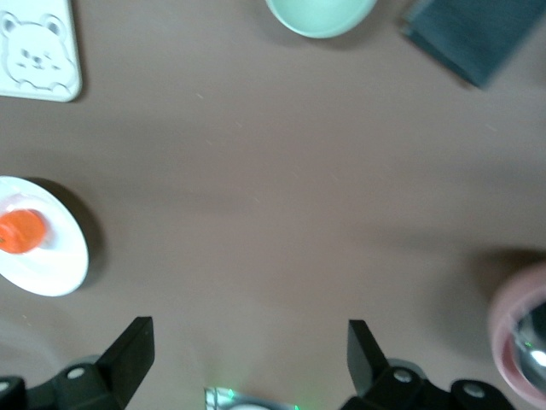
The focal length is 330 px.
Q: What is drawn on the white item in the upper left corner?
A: It has a simple line drawing of a cute bear.
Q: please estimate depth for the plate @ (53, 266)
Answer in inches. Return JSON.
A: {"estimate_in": 23.7}
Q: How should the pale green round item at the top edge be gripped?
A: Gently, by its rim
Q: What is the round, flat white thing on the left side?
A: A plate
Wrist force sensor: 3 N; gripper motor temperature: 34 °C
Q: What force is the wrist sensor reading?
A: 3 N
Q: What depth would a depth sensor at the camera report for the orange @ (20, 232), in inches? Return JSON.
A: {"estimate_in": 20.9}
